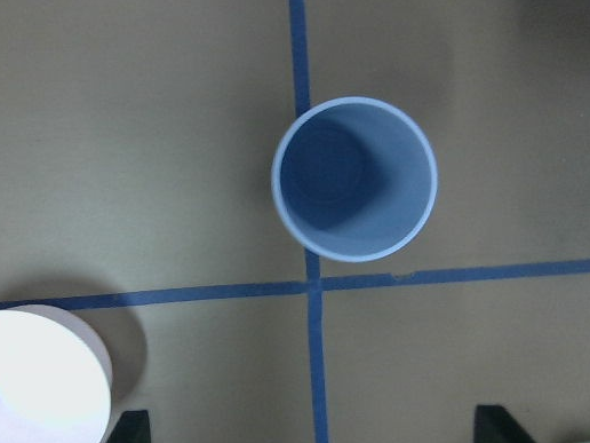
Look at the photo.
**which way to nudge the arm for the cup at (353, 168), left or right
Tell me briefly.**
right

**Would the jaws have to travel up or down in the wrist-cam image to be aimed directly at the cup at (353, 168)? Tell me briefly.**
Up, in its own frame.

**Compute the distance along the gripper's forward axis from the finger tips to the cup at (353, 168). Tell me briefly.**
0.200 m forward.

